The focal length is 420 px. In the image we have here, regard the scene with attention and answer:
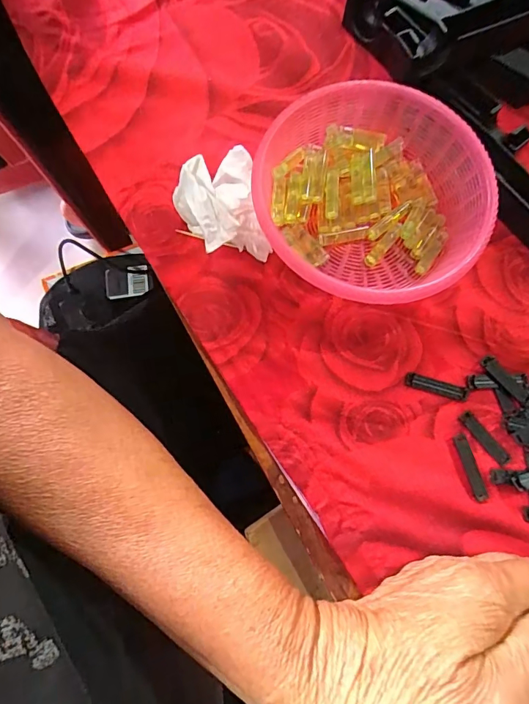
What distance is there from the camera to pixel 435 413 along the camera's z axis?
312 millimetres

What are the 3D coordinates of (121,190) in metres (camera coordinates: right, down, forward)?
(-0.114, -0.129, 0.336)

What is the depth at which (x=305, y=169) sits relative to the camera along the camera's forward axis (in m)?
0.332

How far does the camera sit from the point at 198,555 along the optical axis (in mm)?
170

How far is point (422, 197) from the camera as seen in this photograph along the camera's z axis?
34.0 centimetres

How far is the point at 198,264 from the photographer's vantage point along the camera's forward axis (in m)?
0.325

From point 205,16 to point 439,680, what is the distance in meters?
0.493

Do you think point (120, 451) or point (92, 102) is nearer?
point (120, 451)

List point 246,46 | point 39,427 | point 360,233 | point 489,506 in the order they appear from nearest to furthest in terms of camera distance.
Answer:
1. point 39,427
2. point 489,506
3. point 360,233
4. point 246,46

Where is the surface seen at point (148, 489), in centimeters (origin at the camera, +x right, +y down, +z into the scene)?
(-5.0, 5.9, 18.0)

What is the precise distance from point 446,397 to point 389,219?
145 millimetres

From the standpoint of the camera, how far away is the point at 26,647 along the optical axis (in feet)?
0.509

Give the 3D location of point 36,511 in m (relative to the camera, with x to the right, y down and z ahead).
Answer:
(-0.096, 0.067, 0.177)

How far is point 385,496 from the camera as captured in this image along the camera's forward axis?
297 millimetres

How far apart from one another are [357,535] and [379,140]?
303 mm

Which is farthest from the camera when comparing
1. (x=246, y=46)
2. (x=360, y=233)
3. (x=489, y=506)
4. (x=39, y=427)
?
(x=246, y=46)

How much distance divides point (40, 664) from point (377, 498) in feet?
0.706

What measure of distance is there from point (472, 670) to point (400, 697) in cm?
2.7

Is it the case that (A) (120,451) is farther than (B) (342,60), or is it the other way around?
(B) (342,60)

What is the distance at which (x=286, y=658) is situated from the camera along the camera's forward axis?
156mm

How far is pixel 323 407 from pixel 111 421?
162 millimetres

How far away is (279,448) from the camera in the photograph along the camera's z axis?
29.9 cm

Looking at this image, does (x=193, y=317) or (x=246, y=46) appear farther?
(x=246, y=46)
